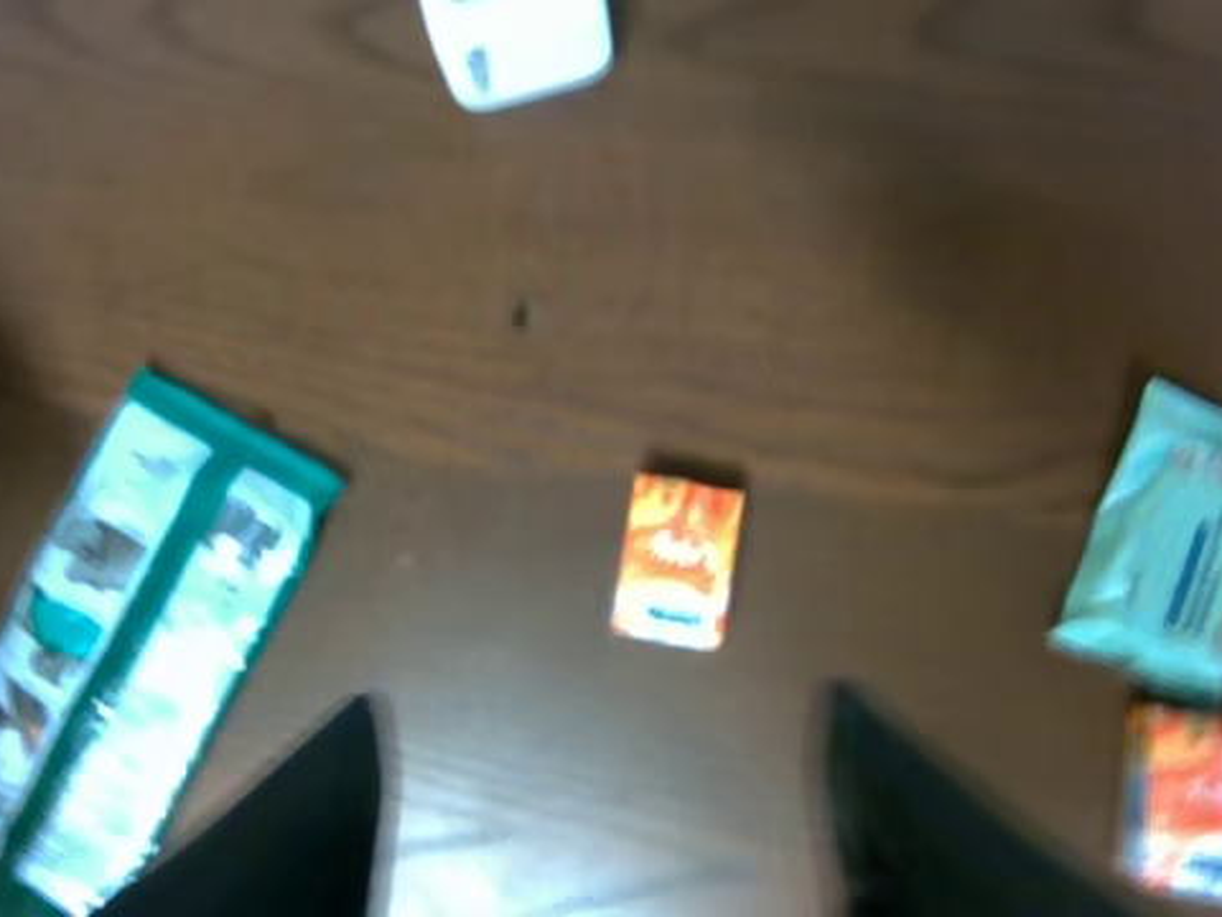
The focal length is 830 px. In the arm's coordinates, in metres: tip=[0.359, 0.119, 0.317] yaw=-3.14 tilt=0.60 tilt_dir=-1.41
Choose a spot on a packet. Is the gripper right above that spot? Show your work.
Packet: pixel (1200, 760)
Where the gripper would land: (654, 633)
Offset right in the image ≈ 0.239 m
Offset up in the image ≈ -0.052 m
Image right, in the arm's axes = (cos(yaw), sin(yaw)) = (cos(-3.14), sin(-3.14)) = (-1.000, -0.002)
Image up, in the arm's axes = (-sin(yaw), cos(yaw)) = (0.002, -1.000)
Move = offset right × image right + offset up × image up = 0.239 × (-1.000, -0.002) + (-0.052) × (0.002, -1.000) = (-0.239, 0.052) m
New position = tip + move = (0.359, 0.119) + (-0.239, 0.052) = (0.120, 0.171) m
Length of the move = √((-0.239)² + 0.052²) = 0.245 m
Lined up (within 0.02 m)? 0.245 ≥ 0.02, so no
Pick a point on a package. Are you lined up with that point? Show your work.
Package: pixel (171, 559)
Where the gripper would land: (654, 633)
Offset right in the image ≈ -0.251 m
Offset up in the image ≈ 0.032 m
Image right, in the arm's axes = (cos(yaw), sin(yaw)) = (cos(-3.14), sin(-3.14)) = (-1.000, -0.002)
Image up, in the arm's axes = (-sin(yaw), cos(yaw)) = (0.002, -1.000)
Move = offset right × image right + offset up × image up = -0.251 × (-1.000, -0.002) + 0.032 × (0.002, -1.000) = (0.251, -0.031) m
New position = tip + move = (0.359, 0.119) + (0.251, -0.031) = (0.610, 0.088) m
Length of the move = √(0.251² + (-0.031)²) = 0.253 m
Lined up (within 0.02 m)? 0.253 ≥ 0.02, so no
